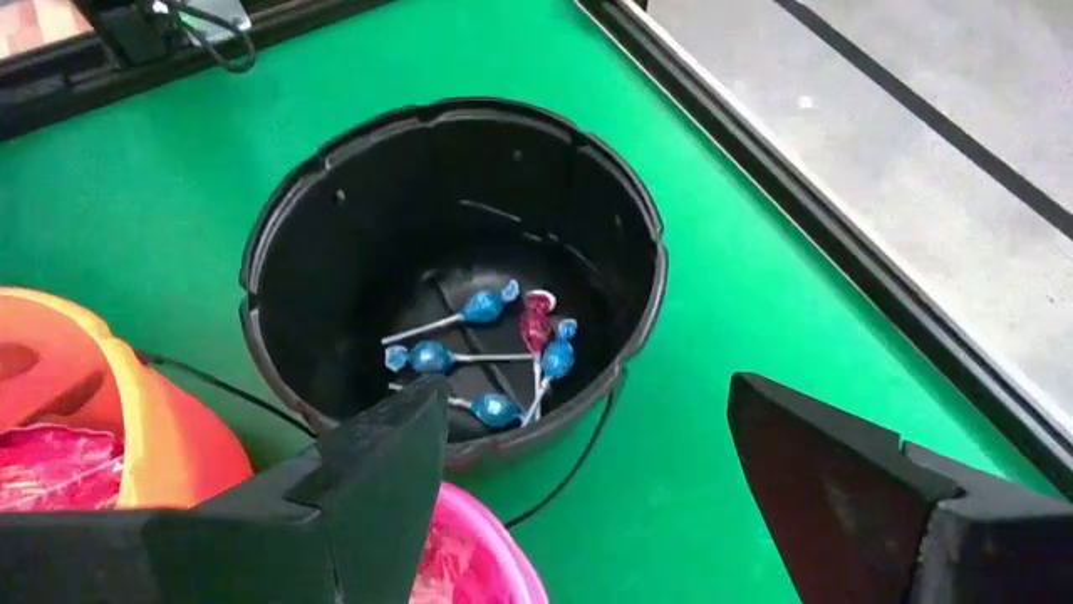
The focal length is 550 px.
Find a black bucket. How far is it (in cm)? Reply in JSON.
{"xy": [463, 195], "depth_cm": 31.8}
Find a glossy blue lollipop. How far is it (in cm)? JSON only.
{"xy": [482, 309], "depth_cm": 35.1}
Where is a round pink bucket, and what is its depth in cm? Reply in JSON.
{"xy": [475, 569], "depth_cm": 22.5}
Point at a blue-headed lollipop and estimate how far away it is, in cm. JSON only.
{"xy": [557, 359], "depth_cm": 33.4}
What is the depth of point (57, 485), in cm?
25.6
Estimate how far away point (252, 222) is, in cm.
40.4
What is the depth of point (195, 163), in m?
0.429
